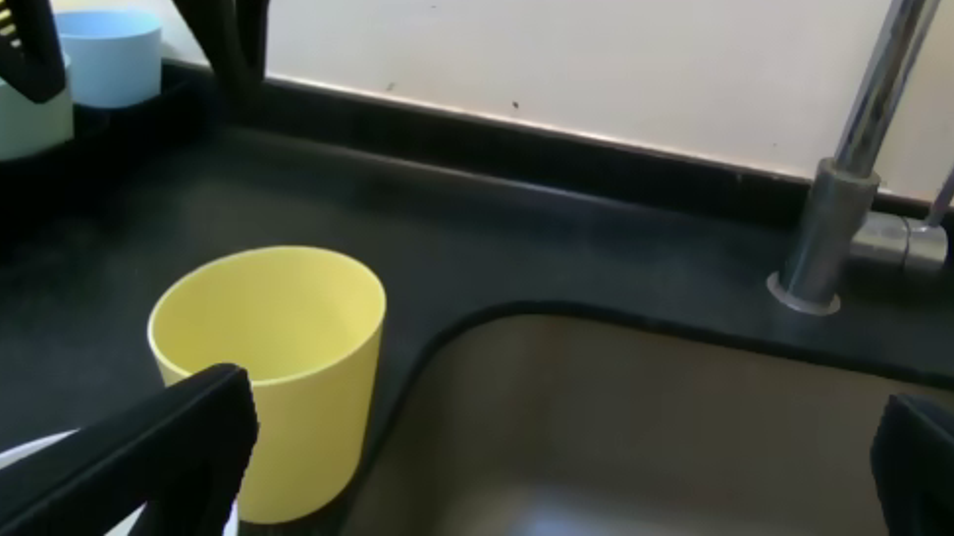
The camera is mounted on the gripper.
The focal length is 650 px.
In the direction the gripper is pointing, how far off is the faucet, in cm? No need to be exact. Use a full sentence.
Answer:
Only counting the approach direction, the faucet is forward of the fingertip plane by 27 cm.
What is the distance that the fingertips are from the yellow cup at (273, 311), in cm? No need to be exact. Use a full sentence.
Answer:
From the end effector fingertips to the yellow cup it is 20 cm.
Am I to the right of the faucet, meaning I should slide left?
Answer:
no
